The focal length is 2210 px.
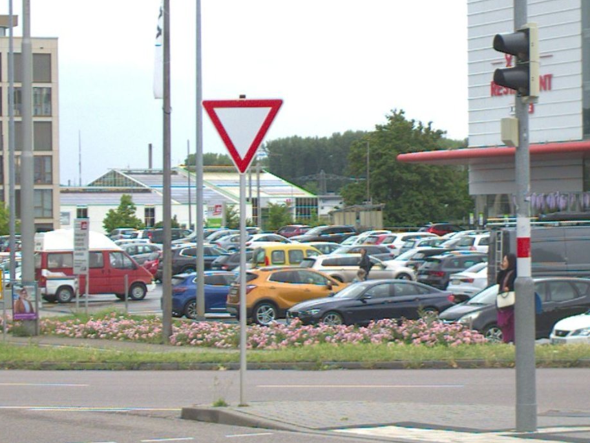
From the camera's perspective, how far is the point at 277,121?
21585 mm

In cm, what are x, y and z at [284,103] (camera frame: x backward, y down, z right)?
(-2155, -114, -10)

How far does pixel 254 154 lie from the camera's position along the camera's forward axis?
2160 centimetres

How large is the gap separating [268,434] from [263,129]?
340cm

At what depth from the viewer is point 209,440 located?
19.0 meters

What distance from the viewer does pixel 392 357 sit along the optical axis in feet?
110

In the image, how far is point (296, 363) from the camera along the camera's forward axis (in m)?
34.3

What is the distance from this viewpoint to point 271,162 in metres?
21.6

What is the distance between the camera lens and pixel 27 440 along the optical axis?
19808 mm

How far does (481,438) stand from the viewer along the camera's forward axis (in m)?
17.8

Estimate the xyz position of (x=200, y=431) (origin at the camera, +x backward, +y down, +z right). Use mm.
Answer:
(-20398, 1918, -871)

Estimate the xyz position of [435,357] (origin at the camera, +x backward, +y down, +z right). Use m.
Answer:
(-33.11, 2.03, 2.09)

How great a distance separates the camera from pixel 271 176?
21.7m
